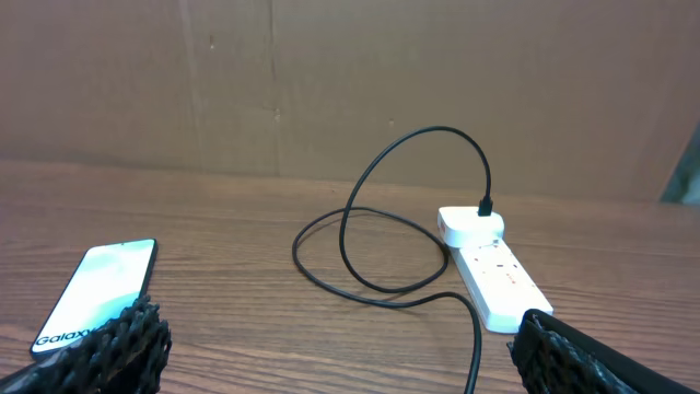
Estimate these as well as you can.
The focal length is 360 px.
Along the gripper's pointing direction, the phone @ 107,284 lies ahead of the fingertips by 8.5 in.
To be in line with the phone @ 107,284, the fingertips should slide 9.7 in left.
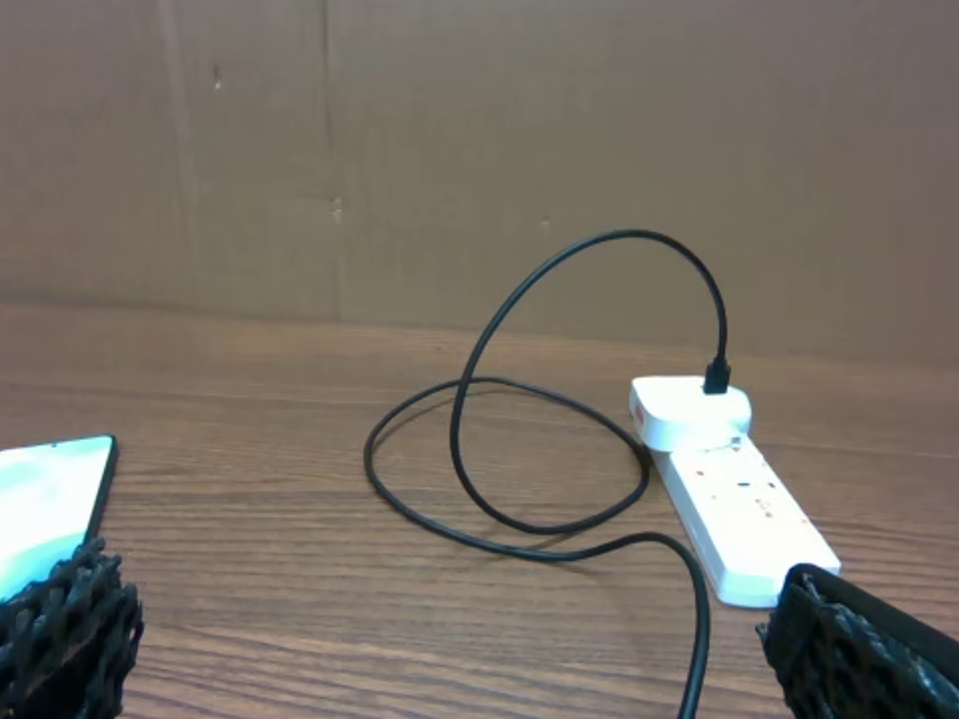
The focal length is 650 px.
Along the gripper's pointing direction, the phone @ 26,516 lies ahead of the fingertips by 8.6 in.
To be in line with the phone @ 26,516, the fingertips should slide 9.7 in left.
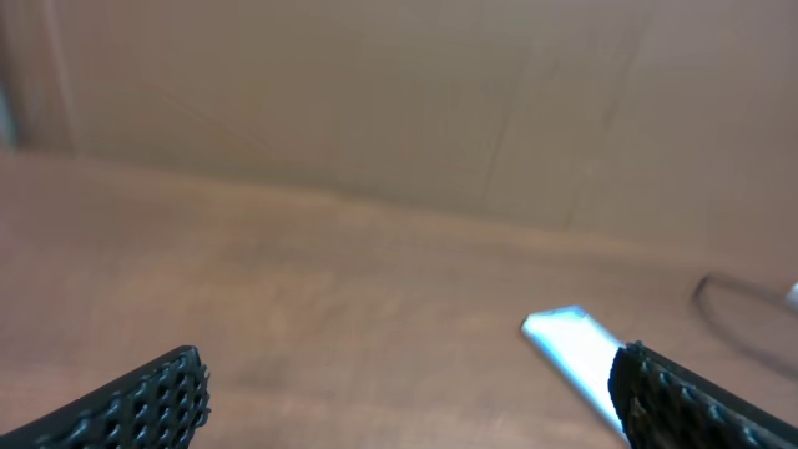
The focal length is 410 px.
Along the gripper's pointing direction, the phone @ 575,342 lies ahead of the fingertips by 8.8 in.
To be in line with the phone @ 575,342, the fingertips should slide 6.6 in right.
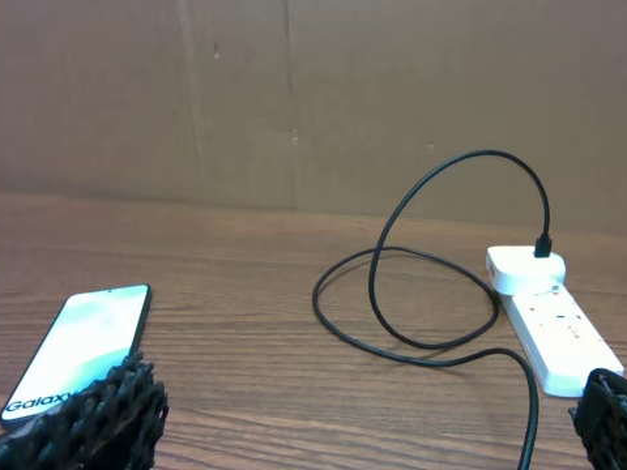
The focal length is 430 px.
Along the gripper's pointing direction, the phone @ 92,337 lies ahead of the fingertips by 8.6 in.
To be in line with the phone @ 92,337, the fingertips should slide 9.7 in left.
